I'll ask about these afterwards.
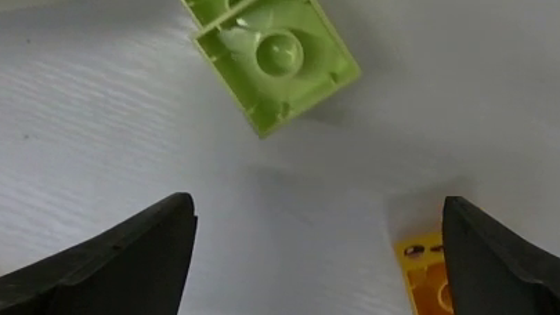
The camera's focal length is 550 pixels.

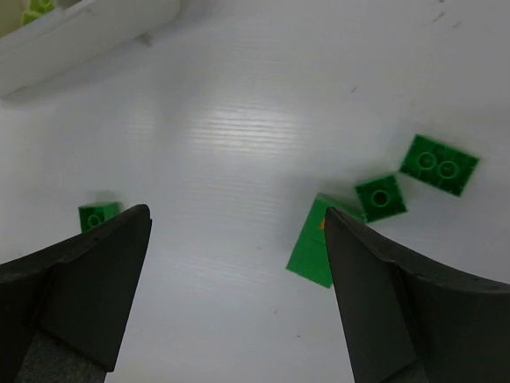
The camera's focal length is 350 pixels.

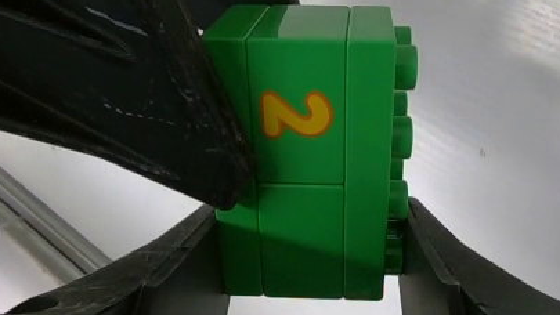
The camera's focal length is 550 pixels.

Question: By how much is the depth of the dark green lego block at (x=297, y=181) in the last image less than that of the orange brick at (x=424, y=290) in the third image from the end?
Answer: 2.4 inches.

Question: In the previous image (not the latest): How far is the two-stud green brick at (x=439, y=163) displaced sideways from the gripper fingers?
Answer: Right by 5.7 inches.

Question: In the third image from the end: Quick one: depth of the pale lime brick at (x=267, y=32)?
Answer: 5.4 inches.

